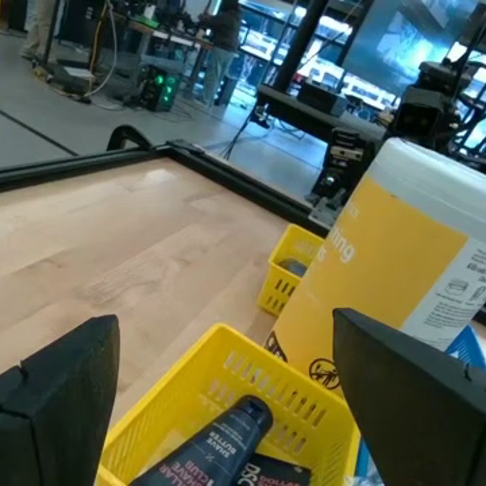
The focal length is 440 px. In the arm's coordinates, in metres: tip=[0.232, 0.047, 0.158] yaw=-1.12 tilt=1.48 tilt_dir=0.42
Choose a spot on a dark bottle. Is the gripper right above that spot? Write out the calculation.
Dark bottle: pixel (208, 461)
Spot straight below the gripper: below the image
Offset right in the image ≈ 0.063 m
Offset up in the image ≈ 0.087 m
Image right, in the arm's axes = (cos(yaw), sin(yaw)) = (cos(-1.12), sin(-1.12)) = (0.436, -0.900)
Image up, in the arm's axes = (-sin(yaw), cos(yaw)) = (0.900, 0.436)
Move = offset right * image right + offset up * image up = 0.063 * (0.436, -0.900) + 0.087 * (0.900, 0.436) = (0.106, -0.019) m
Goal = tip + move = (0.232, 0.047) + (0.106, -0.019) = (0.338, 0.028) m
Length of the move = sqrt(0.106^2 + (-0.019)^2) = 0.108 m
Lined up (within 0.02 m)? 0.108 >= 0.02, so no
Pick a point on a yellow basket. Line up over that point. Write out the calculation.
Yellow basket: pixel (226, 370)
Spot straight below the gripper: below the image
Offset right in the image ≈ 0.074 m
Offset up in the image ≈ 0.156 m
Image right, in the arm's axes = (cos(yaw), sin(yaw)) = (cos(-1.12), sin(-1.12)) = (0.436, -0.900)
Image up, in the arm's axes = (-sin(yaw), cos(yaw)) = (0.900, 0.436)
Move = offset right * image right + offset up * image up = 0.074 * (0.436, -0.900) + 0.156 * (0.900, 0.436) = (0.173, 0.001) m
Goal = tip + move = (0.232, 0.047) + (0.173, 0.001) = (0.405, 0.048) m
Length of the move = sqrt(0.173^2 + 0.001^2) = 0.173 m
Lined up already (within 0.02 m)? 0.173 >= 0.02, so no
